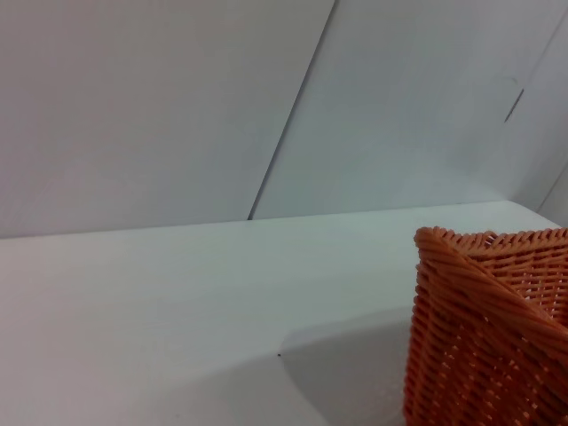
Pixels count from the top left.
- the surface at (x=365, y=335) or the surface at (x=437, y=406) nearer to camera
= surface at (x=437, y=406)
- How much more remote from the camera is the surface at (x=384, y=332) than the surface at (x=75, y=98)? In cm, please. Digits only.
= 7.4
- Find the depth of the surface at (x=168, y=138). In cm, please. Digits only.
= 32.2
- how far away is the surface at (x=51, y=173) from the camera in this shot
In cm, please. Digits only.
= 28.5
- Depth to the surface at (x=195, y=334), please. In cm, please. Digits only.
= 27.3
